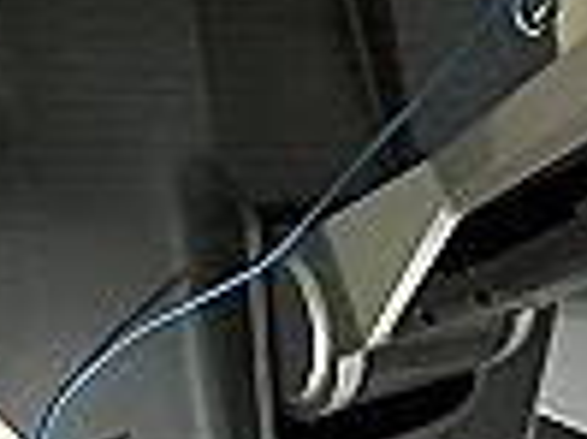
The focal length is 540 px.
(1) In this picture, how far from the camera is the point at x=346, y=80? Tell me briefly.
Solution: Around 20.1 inches.
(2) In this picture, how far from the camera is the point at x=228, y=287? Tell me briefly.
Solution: Around 13.8 inches.
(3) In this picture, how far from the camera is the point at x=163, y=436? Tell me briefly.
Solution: Around 13.4 inches.
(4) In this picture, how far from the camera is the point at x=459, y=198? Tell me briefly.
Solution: Around 10.5 inches.
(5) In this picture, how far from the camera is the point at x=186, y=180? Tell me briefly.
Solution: Around 14.4 inches.
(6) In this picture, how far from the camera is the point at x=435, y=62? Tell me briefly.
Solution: Around 20.7 inches.
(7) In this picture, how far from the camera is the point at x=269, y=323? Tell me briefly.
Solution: About 13.7 inches.
